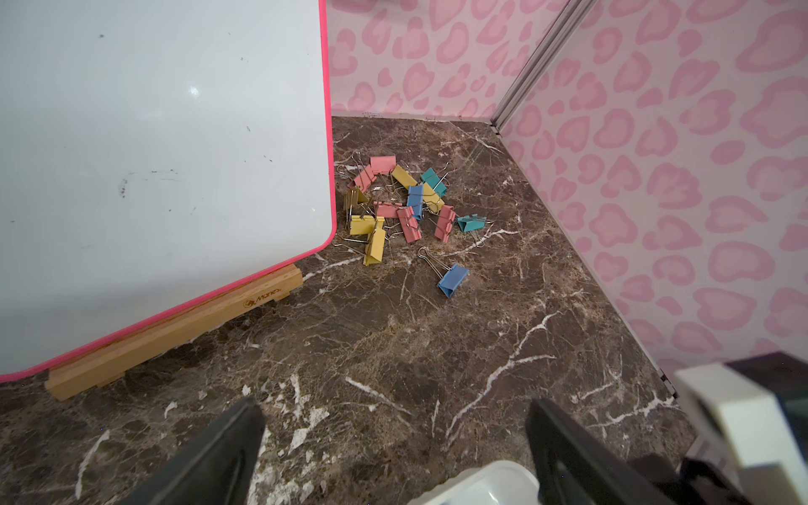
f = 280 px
**Which direction, right or left, would a robot push the yellow clip located at (400, 172) to get it to the wooden stand located at (102, 365)?
A) left
B) right**
A)

**Would you say the wooden stand located at (102, 365) is closer to the viewer than the yellow clip located at (400, 172), or farther from the viewer?
A) farther
B) closer**
B)

**In the image, should the wooden stand located at (102, 365) move up or down to reach the yellow clip located at (400, 172)?
A) up
B) down**
A)

